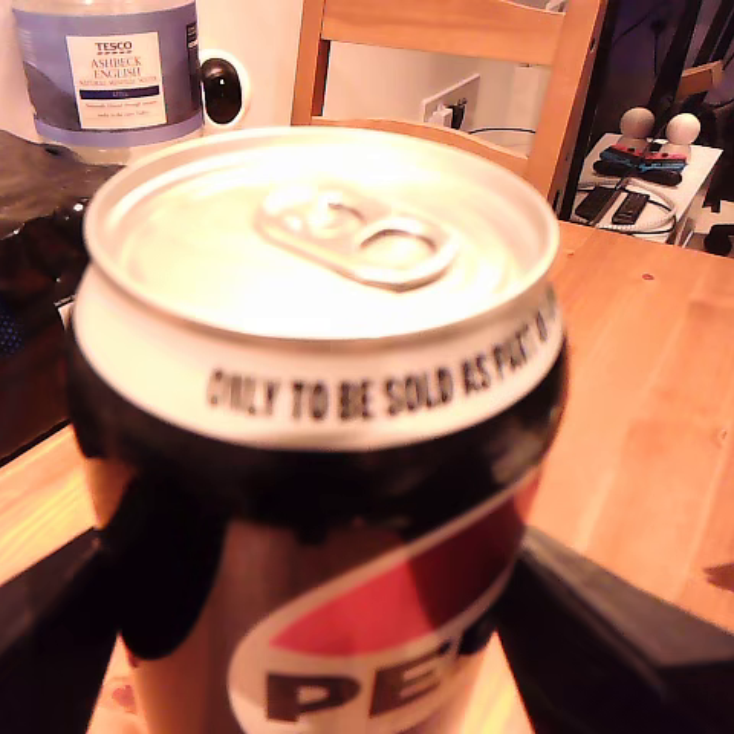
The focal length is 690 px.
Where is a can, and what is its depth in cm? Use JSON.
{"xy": [318, 343], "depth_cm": 6.0}
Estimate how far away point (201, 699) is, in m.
0.092
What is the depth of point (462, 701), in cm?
10.4
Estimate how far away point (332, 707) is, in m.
0.087
